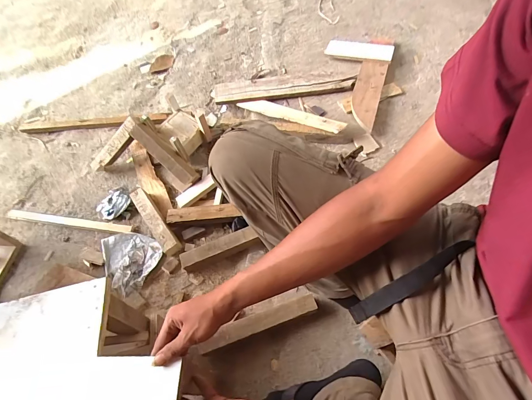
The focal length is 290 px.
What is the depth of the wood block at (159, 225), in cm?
87.1
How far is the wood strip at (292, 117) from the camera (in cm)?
104.1
